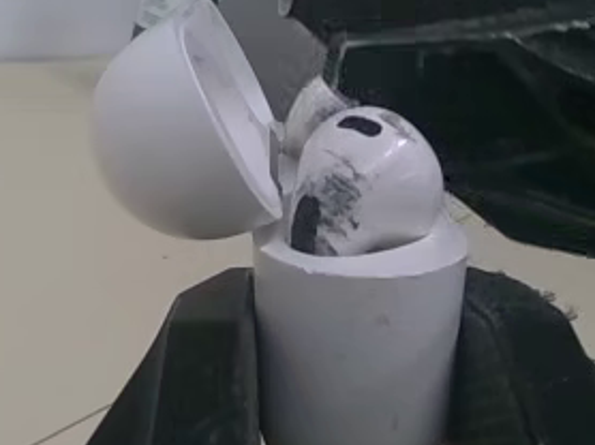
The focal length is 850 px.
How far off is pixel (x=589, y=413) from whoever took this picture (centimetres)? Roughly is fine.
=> 7 centimetres.
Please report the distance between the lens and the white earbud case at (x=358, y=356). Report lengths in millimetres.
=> 75 millimetres.
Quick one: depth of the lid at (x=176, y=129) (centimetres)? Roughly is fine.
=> 7 centimetres.
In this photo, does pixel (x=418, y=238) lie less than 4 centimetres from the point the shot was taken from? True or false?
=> False.
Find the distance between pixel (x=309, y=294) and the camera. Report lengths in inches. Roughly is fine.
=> 3 inches.
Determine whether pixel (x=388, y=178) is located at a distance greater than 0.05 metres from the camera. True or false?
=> True.
